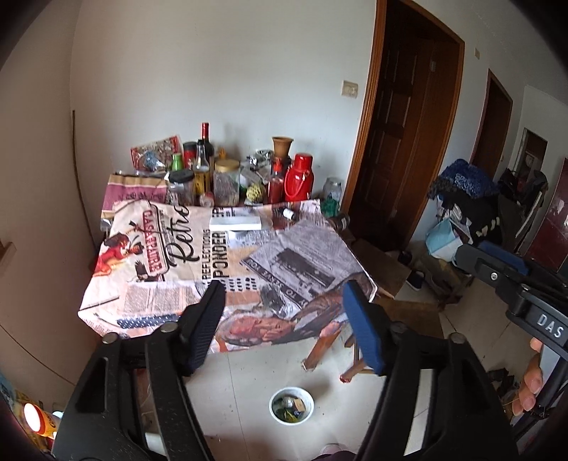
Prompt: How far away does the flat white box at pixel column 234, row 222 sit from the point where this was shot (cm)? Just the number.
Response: 64.3

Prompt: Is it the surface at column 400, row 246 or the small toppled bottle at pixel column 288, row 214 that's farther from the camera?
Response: surface at column 400, row 246

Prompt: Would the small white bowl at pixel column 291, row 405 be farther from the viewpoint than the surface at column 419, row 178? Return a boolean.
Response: False

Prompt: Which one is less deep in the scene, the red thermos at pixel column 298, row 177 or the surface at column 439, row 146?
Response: red thermos at pixel column 298, row 177

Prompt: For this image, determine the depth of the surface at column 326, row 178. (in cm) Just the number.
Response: 120.0

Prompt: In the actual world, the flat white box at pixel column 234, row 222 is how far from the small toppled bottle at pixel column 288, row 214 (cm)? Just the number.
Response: 19.8

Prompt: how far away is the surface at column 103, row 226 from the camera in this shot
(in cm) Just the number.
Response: 55.2

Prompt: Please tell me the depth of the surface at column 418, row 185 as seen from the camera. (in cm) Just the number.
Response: 155.4

